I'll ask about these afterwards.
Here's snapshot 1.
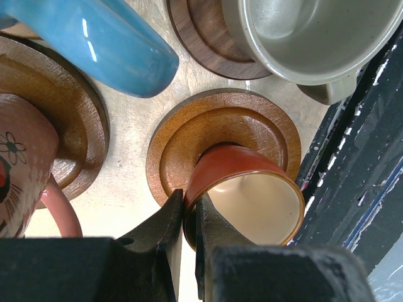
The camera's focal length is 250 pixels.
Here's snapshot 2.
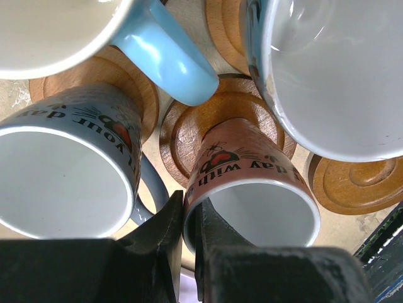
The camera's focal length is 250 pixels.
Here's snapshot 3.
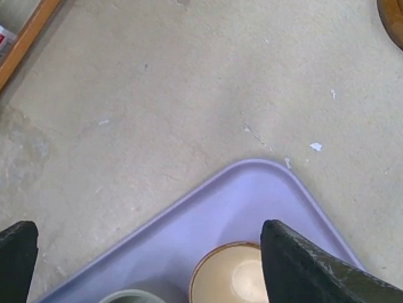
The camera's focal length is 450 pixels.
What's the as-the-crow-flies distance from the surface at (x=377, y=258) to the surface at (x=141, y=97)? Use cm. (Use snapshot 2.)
About 33.1 centimeters apart.
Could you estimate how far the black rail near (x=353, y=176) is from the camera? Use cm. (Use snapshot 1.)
Approximately 19.9 centimeters.
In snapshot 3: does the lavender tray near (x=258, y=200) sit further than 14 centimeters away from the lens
yes
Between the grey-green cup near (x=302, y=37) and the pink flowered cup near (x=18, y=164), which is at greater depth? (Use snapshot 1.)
The grey-green cup is more distant.
